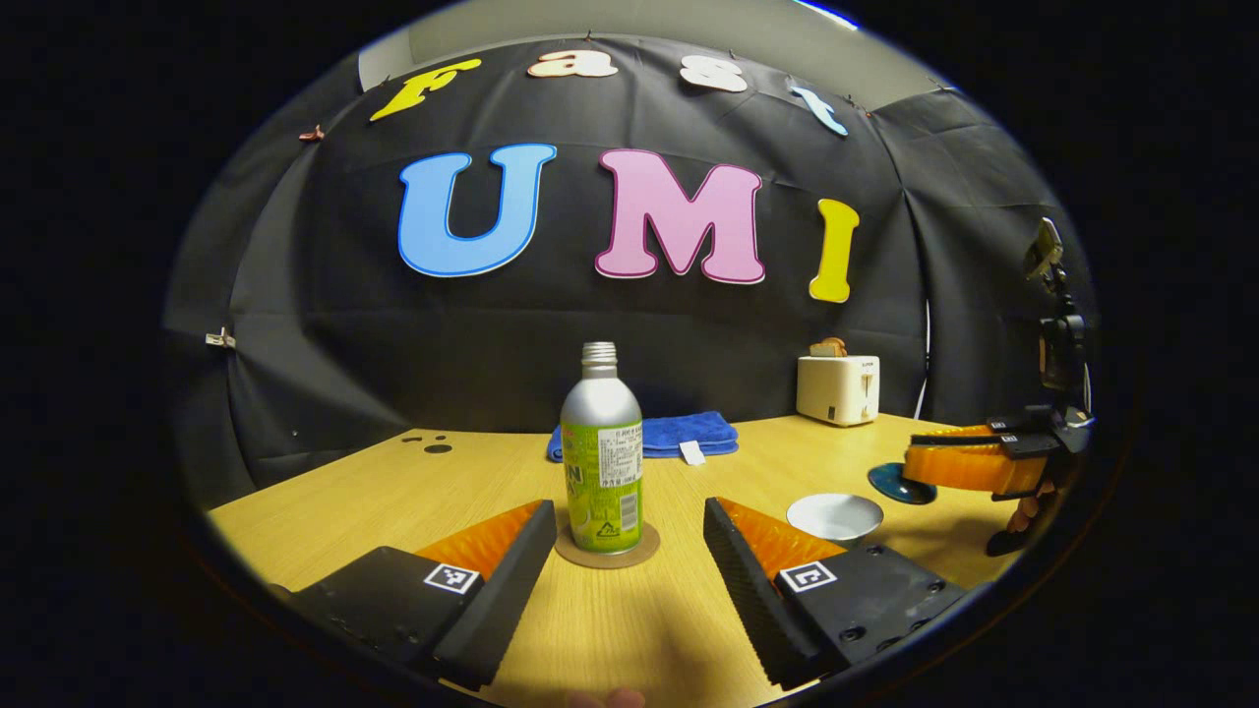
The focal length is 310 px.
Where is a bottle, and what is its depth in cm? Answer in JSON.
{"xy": [601, 416], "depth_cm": 21.4}
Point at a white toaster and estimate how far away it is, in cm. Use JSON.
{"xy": [837, 380], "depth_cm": 59.6}
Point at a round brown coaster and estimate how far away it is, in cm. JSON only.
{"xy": [587, 559], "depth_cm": 21.1}
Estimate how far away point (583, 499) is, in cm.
21.6
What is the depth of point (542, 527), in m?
0.111
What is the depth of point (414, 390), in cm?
52.2
